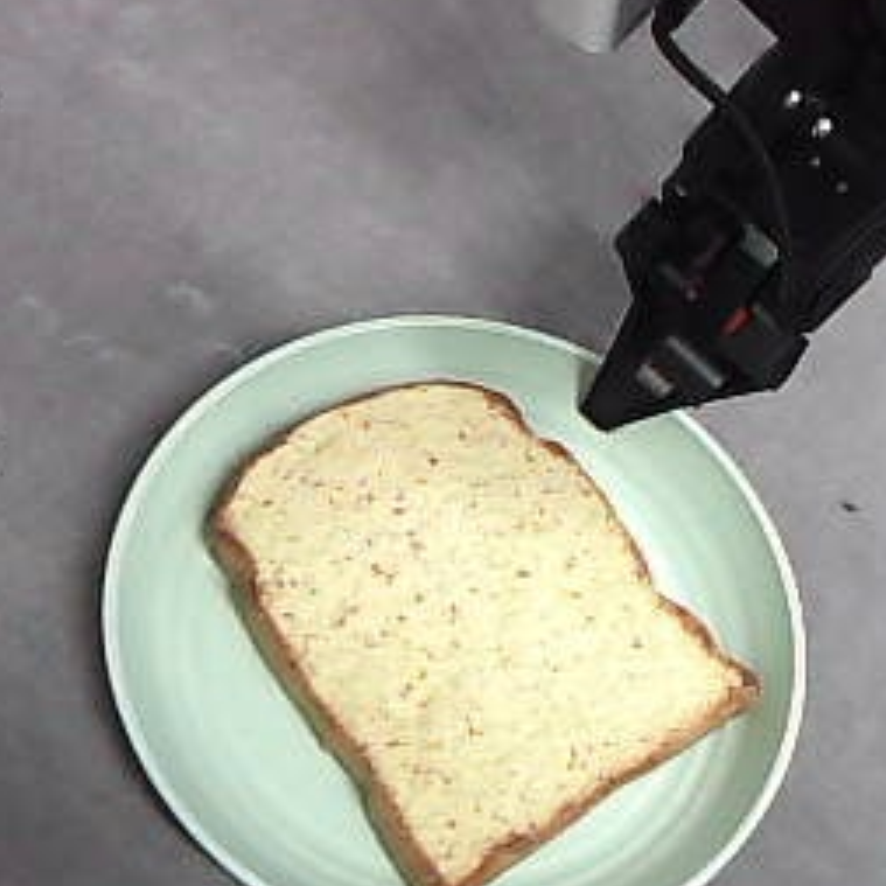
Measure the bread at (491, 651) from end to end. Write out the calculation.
True span ≈ 14.2 cm
Edges: (324, 414), (597, 801)
Span in pixels = √((597 − 324)² + (801 − 414)²) = 474 px
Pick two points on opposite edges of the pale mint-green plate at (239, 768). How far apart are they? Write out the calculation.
True span ≈ 20.4 cm
Edges: (154, 450), (749, 833)
Span in pixels = √((749 − 154)² + (833 − 450)²) = 708 px
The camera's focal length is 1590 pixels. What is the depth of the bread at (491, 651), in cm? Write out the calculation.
Distance from the camera = focal length × true span ÷ span in pixels = 1590 × 14.2 ÷ 474 = 47.6 cm
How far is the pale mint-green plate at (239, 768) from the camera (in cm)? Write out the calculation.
Distance from the camera = focal length × true span ÷ span in pixels = 1590 × 20.4 ÷ 708 = 45.8 cm
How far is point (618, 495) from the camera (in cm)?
49.6
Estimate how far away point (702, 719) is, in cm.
46.7
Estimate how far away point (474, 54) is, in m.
0.561
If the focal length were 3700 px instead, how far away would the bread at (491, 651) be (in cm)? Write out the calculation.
Distance from the camera = focal length × true span ÷ span in pixels = 3700 × 14.2 ÷ 474 = 110.8 cm
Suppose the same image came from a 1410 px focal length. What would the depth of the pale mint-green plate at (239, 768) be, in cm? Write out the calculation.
Distance from the camera = focal length × true span ÷ span in pixels = 1410 × 20.4 ÷ 708 = 40.6 cm
